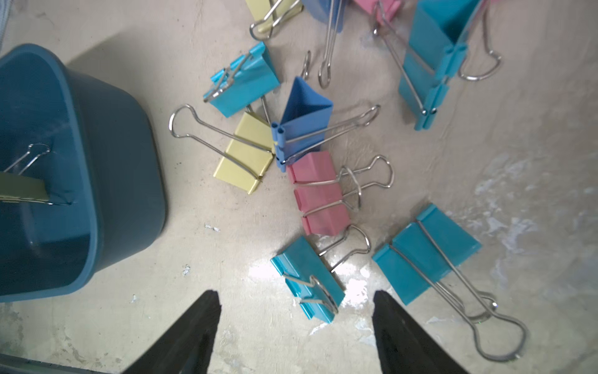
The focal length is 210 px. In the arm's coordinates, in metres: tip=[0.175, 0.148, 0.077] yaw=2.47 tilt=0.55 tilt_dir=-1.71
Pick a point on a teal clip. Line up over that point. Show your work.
Teal clip: at (307, 279)
Where the gripper would land: (321, 260)
Gap right in the image ≈ -0.007 m
Gap up in the image ≈ -0.008 m
Image right, in the arm's axes = (cos(yaw), sin(yaw)) = (cos(2.47), sin(2.47)) = (-0.783, 0.622)
Image up, in the arm's axes = (-sin(yaw), cos(yaw)) = (-0.622, -0.783)
Move = gap right · image right + gap up · image up = -0.007 · (-0.783, 0.622) + (-0.008) · (-0.622, -0.783) = (0.010, 0.002) m
Target = tip + move = (0.175, 0.148) + (0.010, 0.002) = (0.185, 0.150) m
Length of the move = √(0.010² + 0.002²) = 0.010 m
Already lined up (within 0.02 m)? 0.010 < 0.02, so yes
